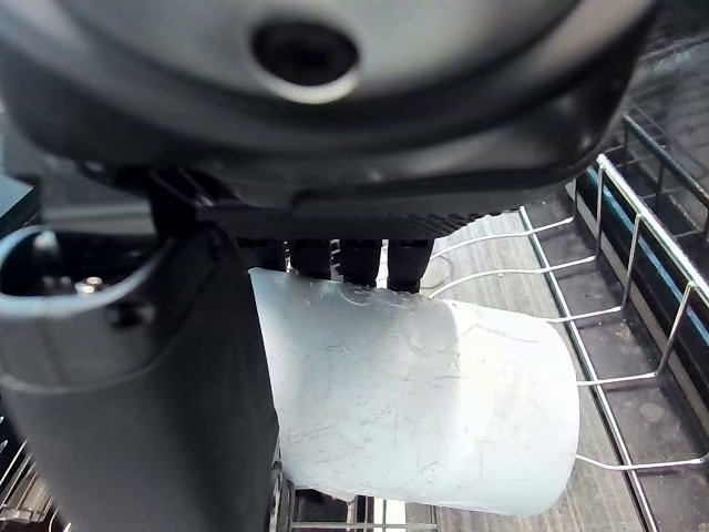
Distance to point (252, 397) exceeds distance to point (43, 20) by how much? Approximately 1.3 inches
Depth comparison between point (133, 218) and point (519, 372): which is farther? Point (519, 372)
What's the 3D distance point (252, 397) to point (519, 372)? Approximately 3.3 inches
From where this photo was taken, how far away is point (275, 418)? Approximately 3.2 inches
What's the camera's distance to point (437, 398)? Approximately 4.0 inches
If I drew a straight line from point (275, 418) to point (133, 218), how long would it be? Approximately 2.2 inches
